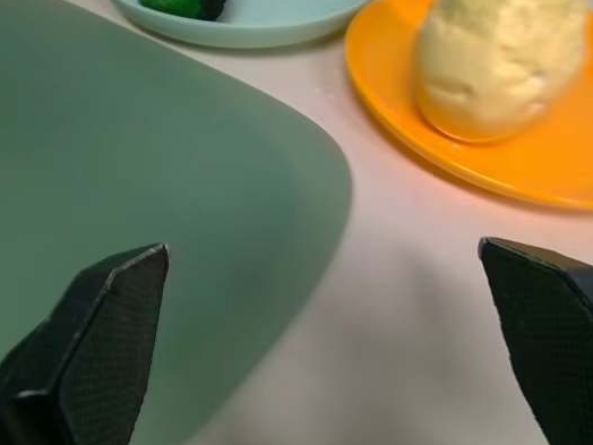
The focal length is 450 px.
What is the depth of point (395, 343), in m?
0.150
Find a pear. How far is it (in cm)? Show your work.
Location: (500, 49)
Edges: (415, 46), (587, 46)
Size in the image = 587 - 415 = 172 px
True size ≈ 7.4 cm
Depth = focal length * true size / size in the image = 450 * 7.4 / 172 = 19.4 cm
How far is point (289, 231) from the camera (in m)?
0.180
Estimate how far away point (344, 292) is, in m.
0.164
